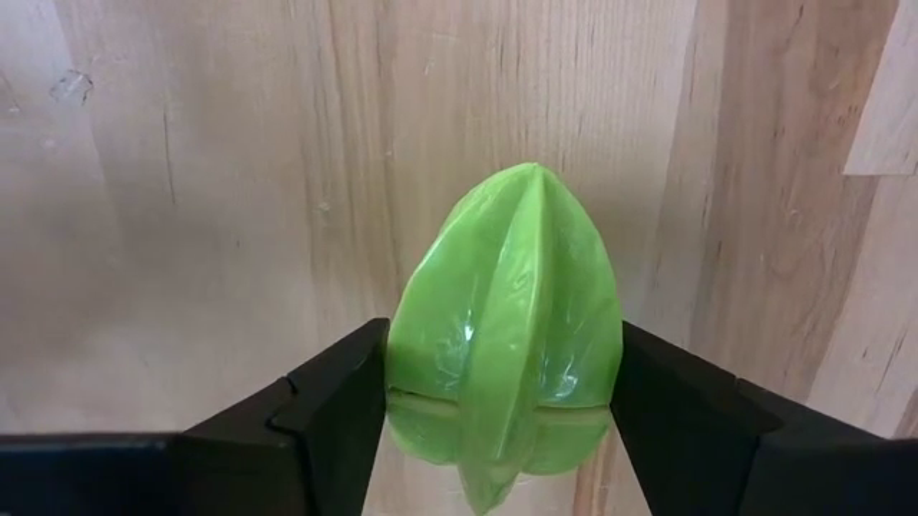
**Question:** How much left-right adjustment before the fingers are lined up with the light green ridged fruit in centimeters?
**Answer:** Left 0.3cm.

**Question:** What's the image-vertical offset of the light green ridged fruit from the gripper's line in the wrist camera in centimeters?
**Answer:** Up 1.6cm.

